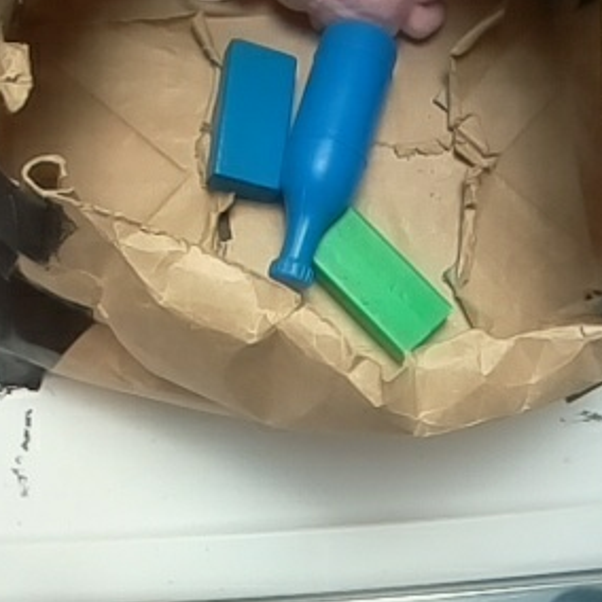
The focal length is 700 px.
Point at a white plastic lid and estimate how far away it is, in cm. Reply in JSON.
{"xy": [299, 492], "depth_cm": 29.8}
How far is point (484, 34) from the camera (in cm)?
30.2
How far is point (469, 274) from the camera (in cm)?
29.5
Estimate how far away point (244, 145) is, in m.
0.28
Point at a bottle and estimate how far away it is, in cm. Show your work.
Pixel: (331, 134)
Edge pixels: (289, 141), (366, 165)
Apparent size = sqrt((366 - 289)**2 + (165 - 141)**2) = 81 px
True size ~ 3.3 cm
Depth = focal length * true size / apparent size = 700 * 3.3 / 81 = 28.5 cm
